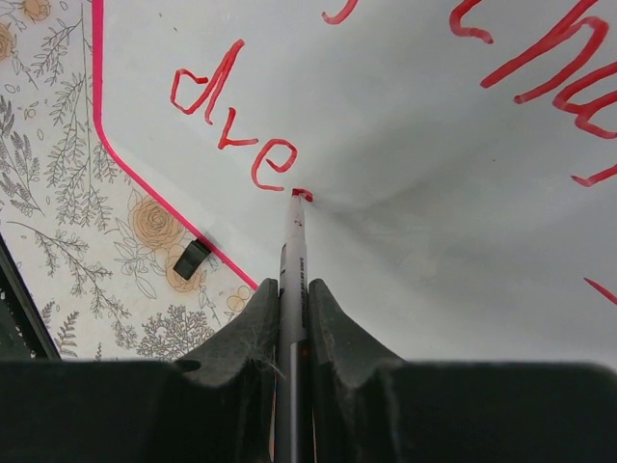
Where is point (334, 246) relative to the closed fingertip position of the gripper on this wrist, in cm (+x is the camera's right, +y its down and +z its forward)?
(1.8, -1.3, 5.3)

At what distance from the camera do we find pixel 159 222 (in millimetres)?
292

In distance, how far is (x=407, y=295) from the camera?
0.638 ft

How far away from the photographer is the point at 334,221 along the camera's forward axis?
0.627 ft

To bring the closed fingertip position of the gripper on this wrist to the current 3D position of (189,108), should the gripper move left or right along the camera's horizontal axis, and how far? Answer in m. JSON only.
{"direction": "left", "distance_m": 0.051}

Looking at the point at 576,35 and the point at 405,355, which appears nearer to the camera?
the point at 576,35

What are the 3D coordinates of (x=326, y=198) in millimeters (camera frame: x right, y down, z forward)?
(8, -14, 183)

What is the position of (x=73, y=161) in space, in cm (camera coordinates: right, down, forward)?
(-16.9, -5.0, 29.3)

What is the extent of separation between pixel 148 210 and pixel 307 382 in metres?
0.231

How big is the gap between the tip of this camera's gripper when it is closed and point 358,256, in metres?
0.056

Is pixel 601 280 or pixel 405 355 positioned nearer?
pixel 601 280

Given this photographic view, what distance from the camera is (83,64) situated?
0.289m

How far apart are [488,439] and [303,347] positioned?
79mm

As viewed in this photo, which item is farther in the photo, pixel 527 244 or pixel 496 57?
pixel 527 244

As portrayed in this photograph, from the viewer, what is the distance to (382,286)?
201mm

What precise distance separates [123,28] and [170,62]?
0.027 metres

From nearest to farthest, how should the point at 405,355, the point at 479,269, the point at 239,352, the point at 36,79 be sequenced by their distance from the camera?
the point at 239,352
the point at 479,269
the point at 405,355
the point at 36,79

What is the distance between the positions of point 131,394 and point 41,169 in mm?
323

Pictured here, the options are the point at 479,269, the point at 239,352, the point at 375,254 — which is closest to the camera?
the point at 239,352

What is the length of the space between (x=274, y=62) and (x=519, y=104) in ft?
0.276

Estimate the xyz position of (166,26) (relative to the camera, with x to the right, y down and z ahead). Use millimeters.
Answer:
(-59, -85, 170)

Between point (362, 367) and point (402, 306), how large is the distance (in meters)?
0.132

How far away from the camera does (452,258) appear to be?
0.166m

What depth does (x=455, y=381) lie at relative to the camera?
0.033 metres

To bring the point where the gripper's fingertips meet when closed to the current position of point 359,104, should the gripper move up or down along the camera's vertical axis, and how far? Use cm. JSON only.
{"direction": "up", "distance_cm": 6.4}

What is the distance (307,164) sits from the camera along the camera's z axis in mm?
176

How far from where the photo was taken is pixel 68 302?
0.299 meters
